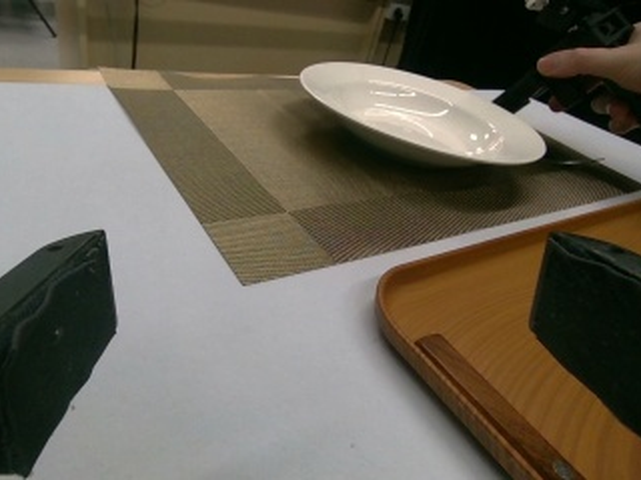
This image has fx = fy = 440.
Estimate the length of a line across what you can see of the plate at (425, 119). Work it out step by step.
Physical span ≈ 19.9 cm
Edge pixels: (301, 80), (540, 159)
Apparent span = √((540 - 301)² + (159 - 80)²) = 252 px
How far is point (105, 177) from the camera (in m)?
0.254
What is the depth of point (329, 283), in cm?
21.7
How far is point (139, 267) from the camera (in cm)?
20.0
